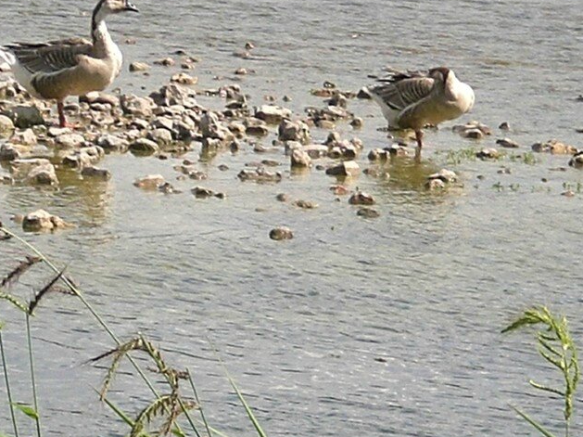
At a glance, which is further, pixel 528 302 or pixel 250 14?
pixel 250 14

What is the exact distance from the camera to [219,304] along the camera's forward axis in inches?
536

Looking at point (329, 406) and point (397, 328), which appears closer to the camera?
point (329, 406)

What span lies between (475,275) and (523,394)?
3.40m

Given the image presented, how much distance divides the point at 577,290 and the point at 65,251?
2.46m

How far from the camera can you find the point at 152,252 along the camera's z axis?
1526 cm

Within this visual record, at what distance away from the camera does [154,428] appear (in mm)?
9541

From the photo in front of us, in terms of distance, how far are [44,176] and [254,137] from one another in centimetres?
312

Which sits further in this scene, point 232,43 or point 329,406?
point 232,43

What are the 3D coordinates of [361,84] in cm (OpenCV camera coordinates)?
(54, -103, 2492)

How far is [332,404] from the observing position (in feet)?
36.9

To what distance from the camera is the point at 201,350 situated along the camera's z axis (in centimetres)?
1235

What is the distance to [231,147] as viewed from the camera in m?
20.0

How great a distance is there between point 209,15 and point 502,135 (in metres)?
9.52

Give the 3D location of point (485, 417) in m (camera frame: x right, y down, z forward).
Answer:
(0.67, 0.69, 11.15)

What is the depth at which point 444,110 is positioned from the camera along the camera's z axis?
21655 millimetres

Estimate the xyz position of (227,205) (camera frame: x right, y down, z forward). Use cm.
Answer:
(-34, -7, 1719)

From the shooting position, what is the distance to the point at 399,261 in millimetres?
15361

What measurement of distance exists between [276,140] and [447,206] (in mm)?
2911

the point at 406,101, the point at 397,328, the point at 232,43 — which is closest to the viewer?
the point at 397,328

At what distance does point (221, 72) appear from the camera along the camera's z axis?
2540 cm

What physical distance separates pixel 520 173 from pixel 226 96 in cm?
421

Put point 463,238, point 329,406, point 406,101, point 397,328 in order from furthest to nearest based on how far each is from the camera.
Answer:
1. point 406,101
2. point 463,238
3. point 397,328
4. point 329,406
